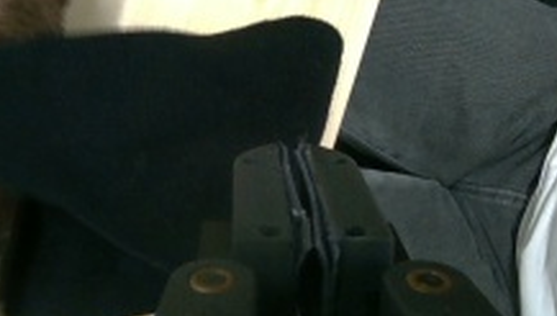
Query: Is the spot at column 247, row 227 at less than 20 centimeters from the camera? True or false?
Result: True.
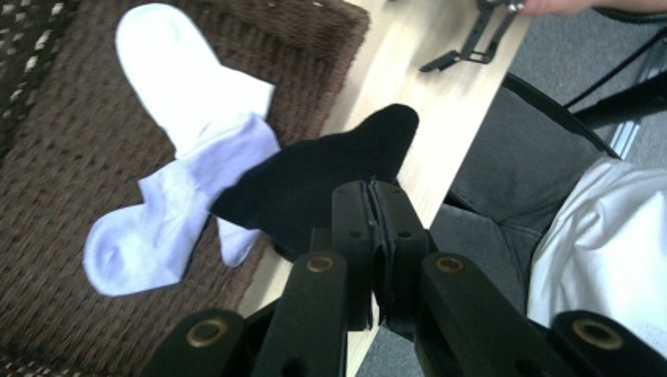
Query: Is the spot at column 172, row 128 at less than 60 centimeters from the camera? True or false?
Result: True.
